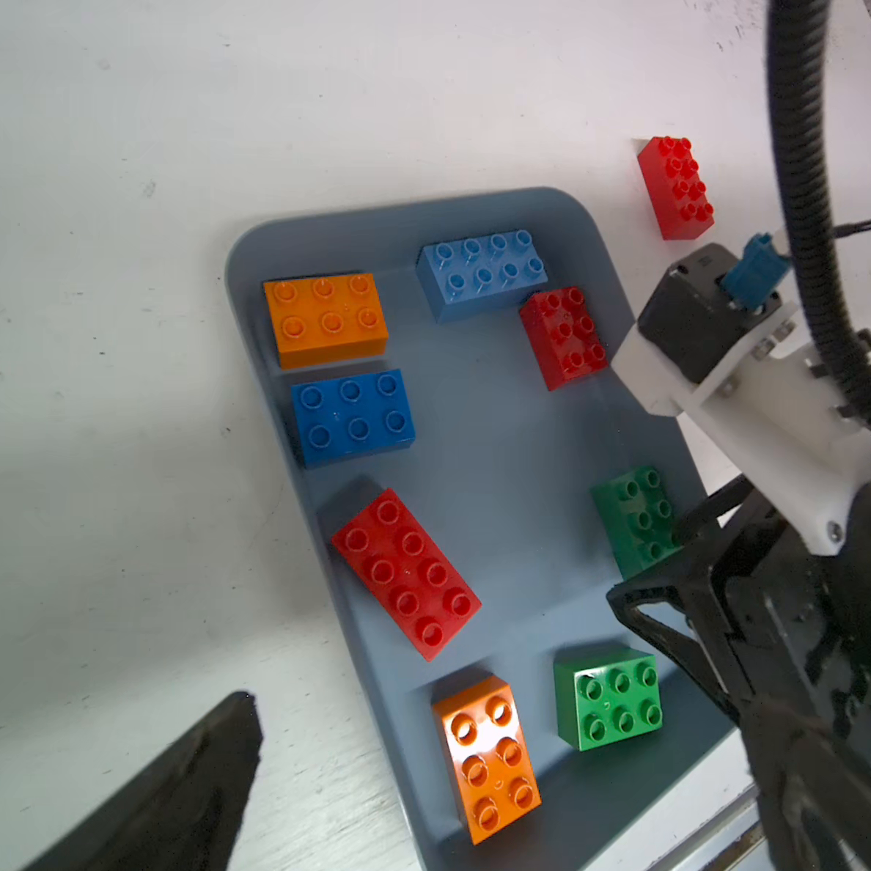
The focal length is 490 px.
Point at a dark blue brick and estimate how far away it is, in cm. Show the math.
Position in the image: (351, 413)
Edges: (296, 427), (408, 404)
Apparent span = sqrt((408 - 296)**2 + (427 - 404)**2) = 114 px
Real span ~ 4.8 cm
Depth = focal length * real span / apparent span = 490 * 4.8 / 114 = 20.6 cm
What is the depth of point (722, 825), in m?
0.264
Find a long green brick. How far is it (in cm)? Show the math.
Position in the image: (605, 685)
Edges: (556, 709), (658, 688)
Apparent span = sqrt((658 - 556)**2 + (709 - 688)**2) = 104 px
Real span ~ 5.2 cm
Depth = focal length * real span / apparent span = 490 * 5.2 / 104 = 24.5 cm
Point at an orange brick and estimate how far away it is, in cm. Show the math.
Position in the image: (327, 313)
Edges: (273, 326), (381, 309)
Apparent span = sqrt((381 - 273)**2 + (326 - 309)**2) = 109 px
Real span ~ 4.6 cm
Depth = focal length * real span / apparent span = 490 * 4.6 / 109 = 20.7 cm
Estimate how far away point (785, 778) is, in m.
0.084
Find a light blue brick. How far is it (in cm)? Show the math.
Position in the image: (483, 273)
Edges: (423, 287), (542, 260)
Apparent span = sqrt((542 - 423)**2 + (287 - 260)**2) = 122 px
Real span ~ 6.7 cm
Depth = focal length * real span / apparent span = 490 * 6.7 / 122 = 26.9 cm
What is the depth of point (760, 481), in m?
0.152
